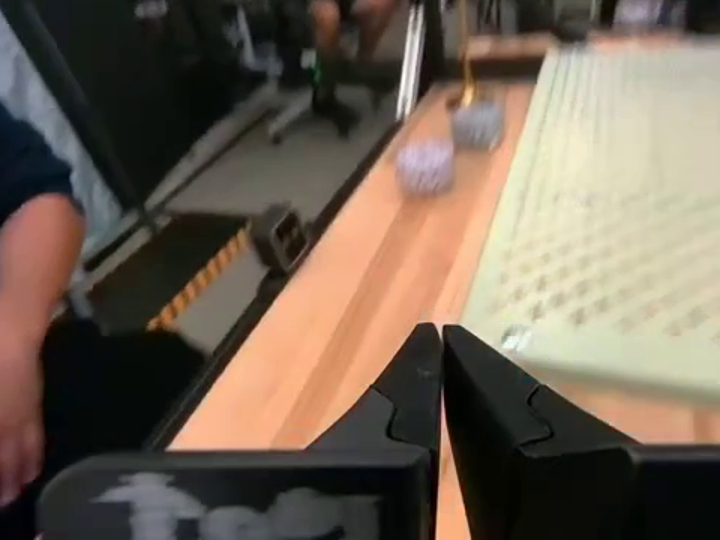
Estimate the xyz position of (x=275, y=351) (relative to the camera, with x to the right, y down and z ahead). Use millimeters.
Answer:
(-64, 63, 383)

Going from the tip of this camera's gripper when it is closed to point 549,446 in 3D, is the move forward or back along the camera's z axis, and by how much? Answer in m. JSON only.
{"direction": "back", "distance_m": 0.052}

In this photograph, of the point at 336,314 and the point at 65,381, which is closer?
the point at 336,314

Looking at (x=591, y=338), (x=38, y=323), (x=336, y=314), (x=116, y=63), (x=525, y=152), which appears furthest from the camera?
(x=116, y=63)

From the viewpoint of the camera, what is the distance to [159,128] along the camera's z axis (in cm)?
250.8

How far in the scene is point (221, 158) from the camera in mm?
2724

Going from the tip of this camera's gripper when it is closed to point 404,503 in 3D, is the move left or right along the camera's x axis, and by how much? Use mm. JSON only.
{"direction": "left", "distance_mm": 17}

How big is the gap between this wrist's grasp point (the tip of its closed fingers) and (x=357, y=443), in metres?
0.053

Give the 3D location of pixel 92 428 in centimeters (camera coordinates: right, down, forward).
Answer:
(-30.7, 18.3, 58.5)

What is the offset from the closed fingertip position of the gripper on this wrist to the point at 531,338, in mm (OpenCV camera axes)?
(43, 6, 65)

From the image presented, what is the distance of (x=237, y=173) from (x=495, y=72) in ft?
6.632

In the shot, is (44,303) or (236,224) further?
(236,224)

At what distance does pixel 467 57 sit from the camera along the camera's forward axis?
69.5 cm

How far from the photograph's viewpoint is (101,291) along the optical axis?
200.9 cm

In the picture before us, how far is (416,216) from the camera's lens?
47.8 cm

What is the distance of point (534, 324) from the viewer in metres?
0.177

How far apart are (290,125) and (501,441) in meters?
2.938

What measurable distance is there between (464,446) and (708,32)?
69.0 cm

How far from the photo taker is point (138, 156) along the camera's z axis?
2.398 m

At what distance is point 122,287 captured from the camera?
6.591 feet

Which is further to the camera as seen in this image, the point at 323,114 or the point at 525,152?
the point at 323,114

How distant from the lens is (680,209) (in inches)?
8.01

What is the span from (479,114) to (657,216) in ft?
1.201

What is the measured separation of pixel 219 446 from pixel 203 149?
2.667 metres

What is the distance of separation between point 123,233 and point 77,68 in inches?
27.41

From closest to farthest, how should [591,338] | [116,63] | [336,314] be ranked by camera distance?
[591,338] < [336,314] < [116,63]

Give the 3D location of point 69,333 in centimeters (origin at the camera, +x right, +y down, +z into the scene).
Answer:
(-40.5, 9.0, 71.5)
